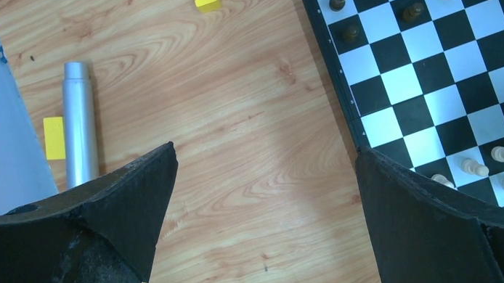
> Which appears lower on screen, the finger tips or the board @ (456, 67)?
the finger tips
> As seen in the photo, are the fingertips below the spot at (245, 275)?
no
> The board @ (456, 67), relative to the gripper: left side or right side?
right
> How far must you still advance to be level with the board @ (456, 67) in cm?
17
